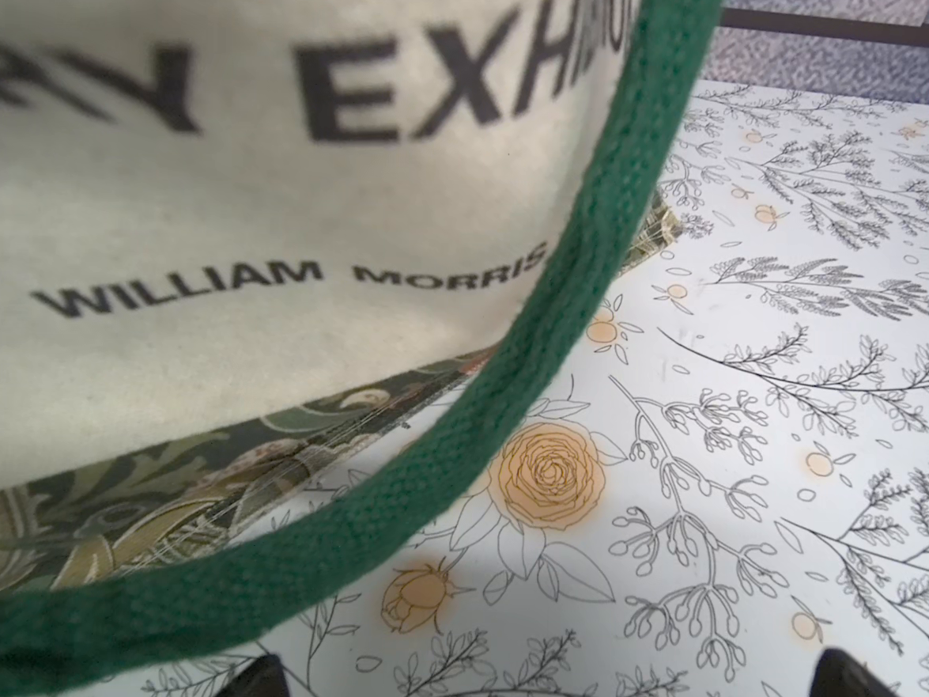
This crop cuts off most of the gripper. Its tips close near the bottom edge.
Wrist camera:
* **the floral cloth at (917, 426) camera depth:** 20.1 cm.
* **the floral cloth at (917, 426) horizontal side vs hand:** Right.
